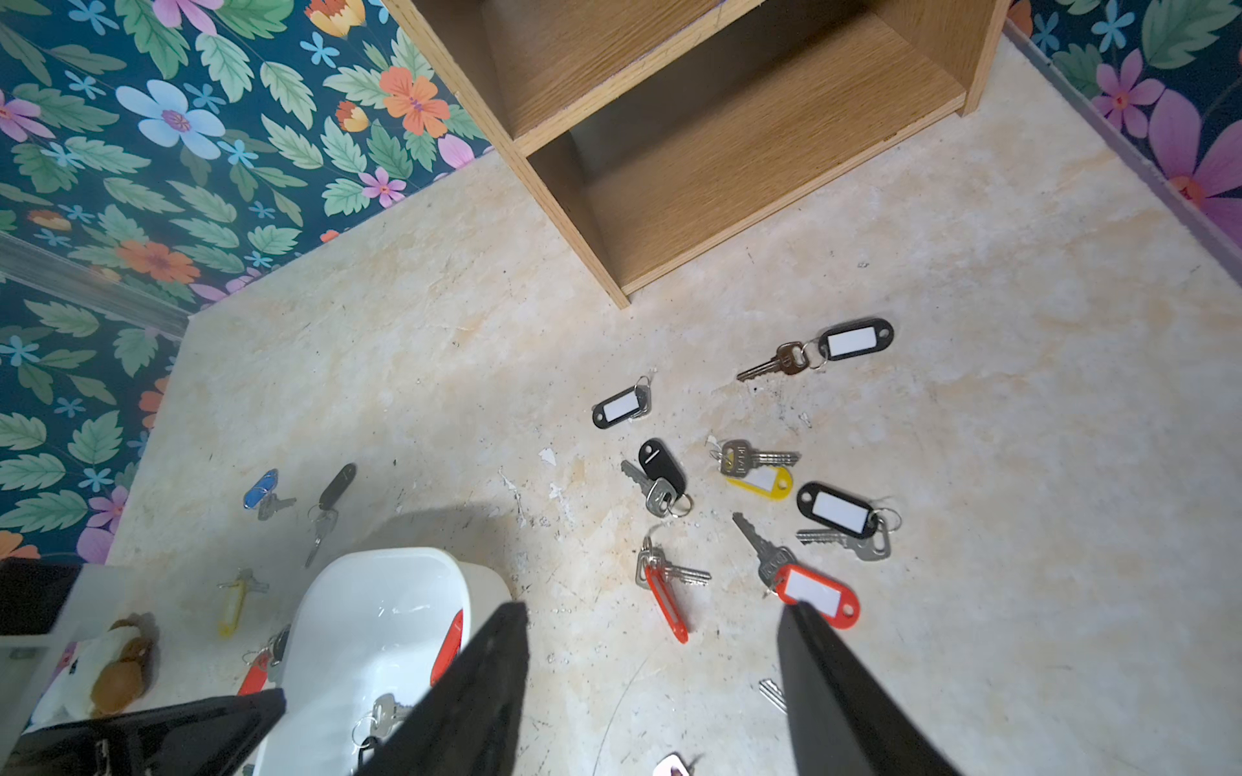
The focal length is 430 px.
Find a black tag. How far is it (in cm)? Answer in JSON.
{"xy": [838, 510], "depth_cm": 27.2}
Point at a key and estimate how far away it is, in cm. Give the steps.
Position in the image: (791, 359)
Endpoints: (736, 376), (805, 353)
Span in the image = sqrt((805 - 736)**2 + (376 - 353)**2) = 73 px
Real span ~ 5.2 cm
Depth = focal length * real span / span in the image = 430 * 5.2 / 73 = 30.6 cm
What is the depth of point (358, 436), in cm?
46.5
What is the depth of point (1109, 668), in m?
0.209
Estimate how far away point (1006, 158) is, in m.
0.319
